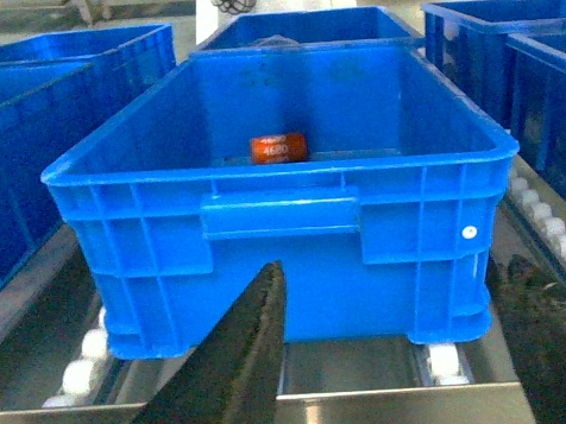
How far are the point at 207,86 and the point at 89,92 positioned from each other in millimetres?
176

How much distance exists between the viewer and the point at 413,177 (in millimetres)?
304

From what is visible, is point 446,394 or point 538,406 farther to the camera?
point 446,394

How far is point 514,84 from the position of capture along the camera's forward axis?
2.204 feet

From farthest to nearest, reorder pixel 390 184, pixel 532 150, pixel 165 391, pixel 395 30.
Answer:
1. pixel 395 30
2. pixel 532 150
3. pixel 390 184
4. pixel 165 391

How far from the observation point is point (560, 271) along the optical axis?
468 mm

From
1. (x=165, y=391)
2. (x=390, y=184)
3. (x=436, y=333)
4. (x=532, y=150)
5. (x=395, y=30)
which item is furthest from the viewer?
(x=395, y=30)

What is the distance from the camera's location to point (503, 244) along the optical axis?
45.6 centimetres

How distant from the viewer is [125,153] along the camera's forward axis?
44.3 cm

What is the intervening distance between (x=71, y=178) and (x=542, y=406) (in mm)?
315

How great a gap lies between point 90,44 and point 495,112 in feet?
2.99

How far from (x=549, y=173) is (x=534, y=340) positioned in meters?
0.61

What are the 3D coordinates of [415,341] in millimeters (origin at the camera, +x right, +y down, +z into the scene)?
(104, 102, 368)

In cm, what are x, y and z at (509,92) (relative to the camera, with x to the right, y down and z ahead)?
(35.3, -18.8, 70.8)

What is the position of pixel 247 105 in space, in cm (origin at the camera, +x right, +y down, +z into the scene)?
(-5.3, -16.3, 72.3)

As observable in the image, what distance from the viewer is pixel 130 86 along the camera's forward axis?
88.1 cm

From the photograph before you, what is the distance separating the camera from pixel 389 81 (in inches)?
27.06

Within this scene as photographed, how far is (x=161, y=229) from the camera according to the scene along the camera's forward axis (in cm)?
33.5

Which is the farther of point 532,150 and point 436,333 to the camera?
point 532,150

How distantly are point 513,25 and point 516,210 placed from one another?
0.990ft

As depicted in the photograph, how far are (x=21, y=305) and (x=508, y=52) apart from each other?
2.325 feet

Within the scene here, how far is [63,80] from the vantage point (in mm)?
653

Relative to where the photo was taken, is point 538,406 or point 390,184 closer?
point 538,406
